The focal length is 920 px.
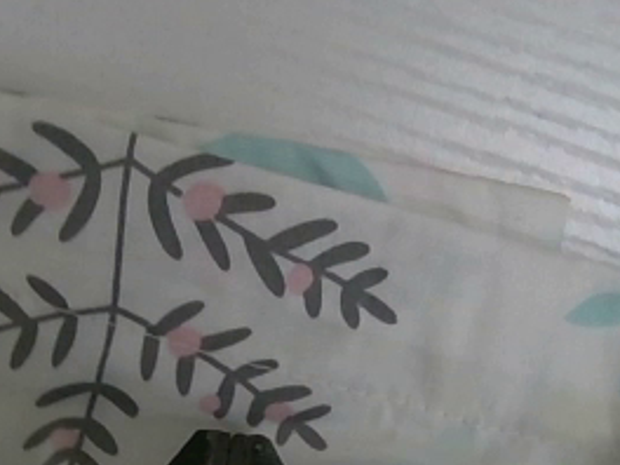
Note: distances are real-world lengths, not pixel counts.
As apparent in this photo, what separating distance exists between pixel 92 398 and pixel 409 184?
60mm

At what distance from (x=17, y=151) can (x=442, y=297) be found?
2.71 inches

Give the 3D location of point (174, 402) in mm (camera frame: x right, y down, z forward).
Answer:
(-21, 27, 142)

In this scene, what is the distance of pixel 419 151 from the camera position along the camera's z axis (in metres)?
0.144

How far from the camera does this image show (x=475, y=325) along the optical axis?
0.143 m

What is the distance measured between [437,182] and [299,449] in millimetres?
47

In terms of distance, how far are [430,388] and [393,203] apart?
29mm

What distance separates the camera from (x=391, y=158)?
14.4 cm

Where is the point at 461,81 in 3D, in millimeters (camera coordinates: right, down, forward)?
(23, -22, 144)

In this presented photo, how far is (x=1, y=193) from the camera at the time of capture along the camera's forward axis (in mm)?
141

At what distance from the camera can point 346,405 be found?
14.3 centimetres

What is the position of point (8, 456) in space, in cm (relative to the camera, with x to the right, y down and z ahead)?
(-4.9, 3.6, 14.2)

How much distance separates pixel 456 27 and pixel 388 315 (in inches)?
1.75

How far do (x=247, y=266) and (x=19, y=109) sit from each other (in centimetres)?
4.2

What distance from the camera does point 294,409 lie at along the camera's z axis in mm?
143

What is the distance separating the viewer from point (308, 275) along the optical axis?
14.2 centimetres

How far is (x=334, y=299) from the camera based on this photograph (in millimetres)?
142

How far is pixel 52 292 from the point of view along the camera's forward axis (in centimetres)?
14.1
